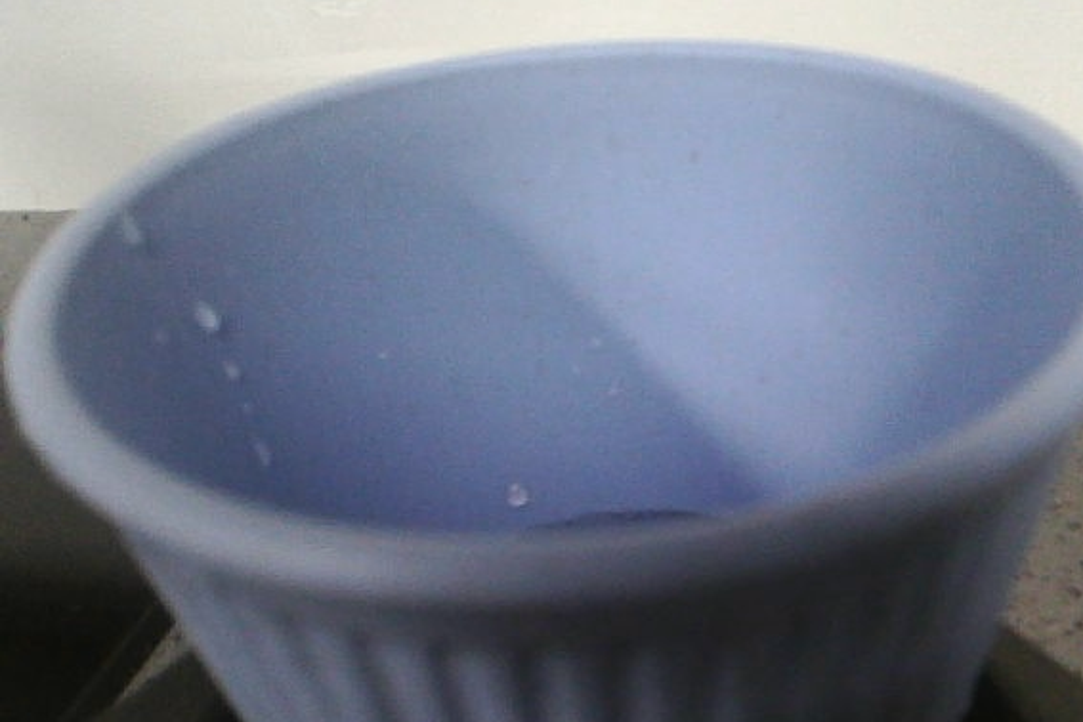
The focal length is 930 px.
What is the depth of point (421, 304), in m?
0.11
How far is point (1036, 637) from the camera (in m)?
0.16
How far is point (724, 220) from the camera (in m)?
0.11
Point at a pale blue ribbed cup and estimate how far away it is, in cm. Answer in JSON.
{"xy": [808, 300], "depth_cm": 11.1}
